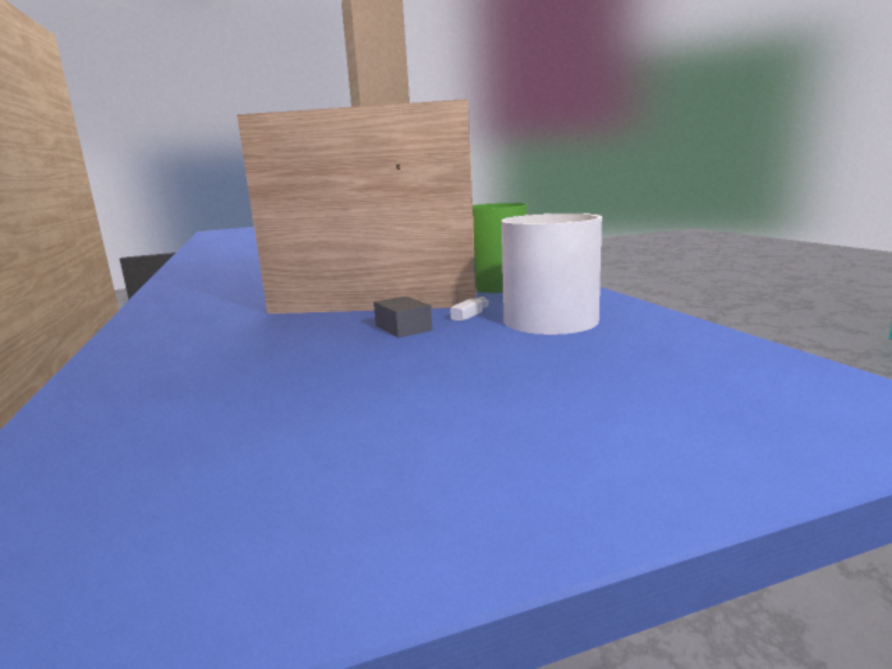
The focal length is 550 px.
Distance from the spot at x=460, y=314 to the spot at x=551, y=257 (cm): 11
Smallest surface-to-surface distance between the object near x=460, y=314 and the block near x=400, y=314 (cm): 3
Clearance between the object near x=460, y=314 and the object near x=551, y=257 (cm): 3
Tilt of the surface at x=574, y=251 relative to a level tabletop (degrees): 90
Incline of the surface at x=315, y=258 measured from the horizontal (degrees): 90
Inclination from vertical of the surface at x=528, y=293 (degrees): 0
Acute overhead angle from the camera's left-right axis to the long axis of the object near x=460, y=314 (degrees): 56
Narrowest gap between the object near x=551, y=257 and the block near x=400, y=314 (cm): 7
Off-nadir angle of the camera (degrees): 73
